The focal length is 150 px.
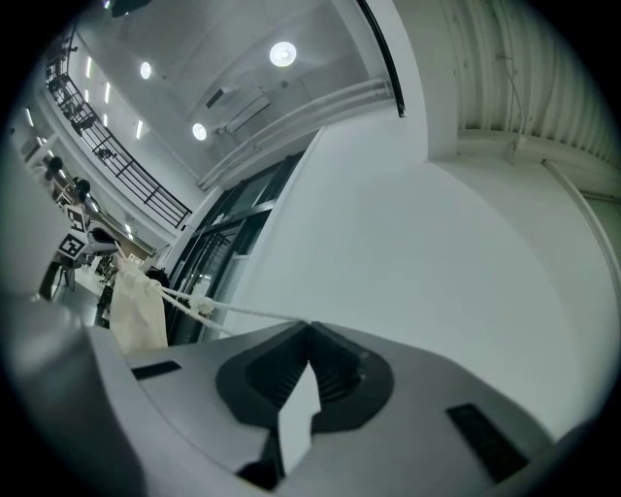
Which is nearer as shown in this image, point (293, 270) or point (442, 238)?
point (442, 238)

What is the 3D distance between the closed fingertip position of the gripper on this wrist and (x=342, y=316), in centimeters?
45.5

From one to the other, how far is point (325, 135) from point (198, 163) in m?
5.088

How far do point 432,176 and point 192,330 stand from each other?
2.488 metres

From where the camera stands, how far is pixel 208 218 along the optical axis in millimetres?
3633

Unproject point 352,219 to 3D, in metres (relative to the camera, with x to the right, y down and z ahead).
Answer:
(0.208, -0.160, 0.735)

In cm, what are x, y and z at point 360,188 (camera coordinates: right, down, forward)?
(29.7, -38.6, 84.4)

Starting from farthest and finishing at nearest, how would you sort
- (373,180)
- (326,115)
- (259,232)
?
1. (326,115)
2. (259,232)
3. (373,180)

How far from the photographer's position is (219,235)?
7.596 feet

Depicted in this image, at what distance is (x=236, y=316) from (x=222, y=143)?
5.467 m

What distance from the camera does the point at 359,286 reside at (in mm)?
535

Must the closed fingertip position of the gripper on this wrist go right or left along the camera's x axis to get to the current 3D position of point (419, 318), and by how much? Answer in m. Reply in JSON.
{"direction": "right", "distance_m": 0.348}

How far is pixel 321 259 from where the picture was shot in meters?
0.685

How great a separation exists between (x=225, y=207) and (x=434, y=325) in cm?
435.6

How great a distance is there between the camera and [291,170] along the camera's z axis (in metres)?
2.940

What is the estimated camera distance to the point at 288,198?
117.9 centimetres

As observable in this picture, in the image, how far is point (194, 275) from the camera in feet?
6.174

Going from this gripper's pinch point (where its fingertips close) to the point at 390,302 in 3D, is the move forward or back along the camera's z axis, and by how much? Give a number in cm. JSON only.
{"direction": "forward", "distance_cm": 34.6}

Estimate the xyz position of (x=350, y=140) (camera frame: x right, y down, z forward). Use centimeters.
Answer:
(42.9, -125.1, 138.9)

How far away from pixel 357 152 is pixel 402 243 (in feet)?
3.412

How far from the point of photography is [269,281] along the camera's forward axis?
76.1cm

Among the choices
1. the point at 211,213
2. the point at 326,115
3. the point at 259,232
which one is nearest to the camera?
the point at 259,232

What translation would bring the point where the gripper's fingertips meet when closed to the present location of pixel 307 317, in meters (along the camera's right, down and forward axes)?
(-0.017, 0.222, 0.453)

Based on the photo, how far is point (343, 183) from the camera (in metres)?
0.953

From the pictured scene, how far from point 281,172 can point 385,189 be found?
2.596 m

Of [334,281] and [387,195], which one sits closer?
[334,281]

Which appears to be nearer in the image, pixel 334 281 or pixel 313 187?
pixel 334 281
